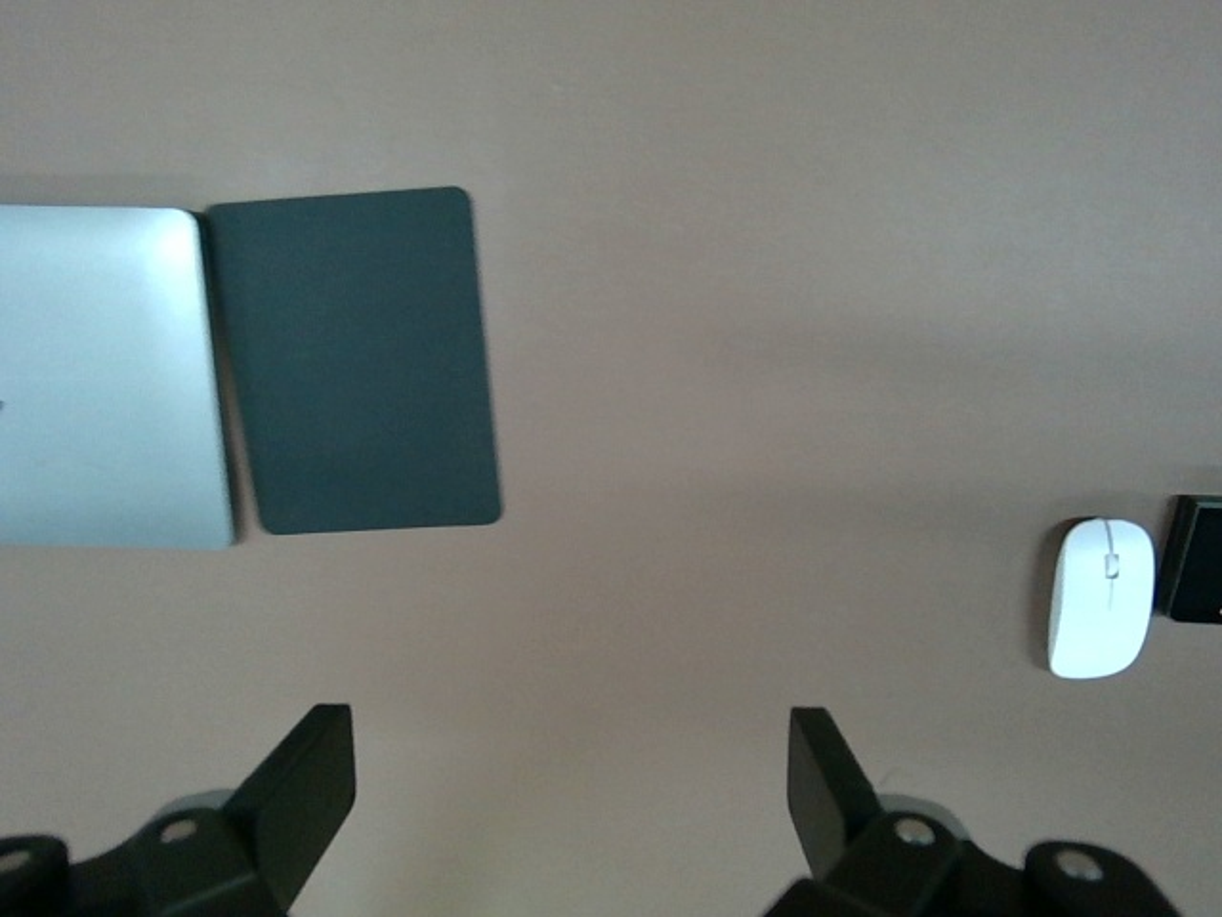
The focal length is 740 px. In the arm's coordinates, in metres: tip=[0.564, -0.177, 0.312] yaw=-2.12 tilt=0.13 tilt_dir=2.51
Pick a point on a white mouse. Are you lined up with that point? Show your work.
White mouse: pixel (1104, 564)
Going straight down, the gripper lands at: (605, 456)
Error right in the picture ~ 0.314 m
Error up in the picture ~ -0.073 m
Picture right, in the arm's axes = (cos(yaw), sin(yaw)) = (cos(-2.12), sin(-2.12)) = (-0.522, -0.853)
Picture up, in the arm's axes = (-sin(yaw), cos(yaw)) = (0.853, -0.522)
Move = error right * picture right + error up * picture up = 0.314 * (-0.522, -0.853) + (-0.073) * (0.853, -0.522) = (-0.226, -0.230) m
Goal = tip + move = (0.564, -0.177) + (-0.226, -0.230) = (0.338, -0.407) m
Length of the move = sqrt((-0.226)**2 + (-0.230)**2) = 0.322 m
Lined up (within 0.02 m)? 0.322 >= 0.02, so no
